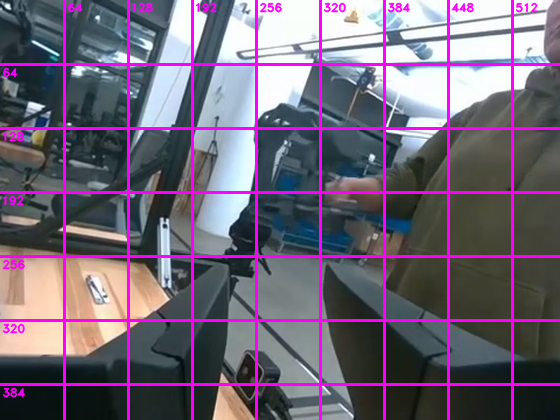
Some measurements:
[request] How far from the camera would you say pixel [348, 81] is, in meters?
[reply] 5.33m
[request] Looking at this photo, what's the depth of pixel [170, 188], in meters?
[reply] 0.77m
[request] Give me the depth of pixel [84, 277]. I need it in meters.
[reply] 0.61m
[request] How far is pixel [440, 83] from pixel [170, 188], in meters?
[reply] 4.77m
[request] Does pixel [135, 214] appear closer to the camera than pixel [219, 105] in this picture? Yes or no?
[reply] Yes
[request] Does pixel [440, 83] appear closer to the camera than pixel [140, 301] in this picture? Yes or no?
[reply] No
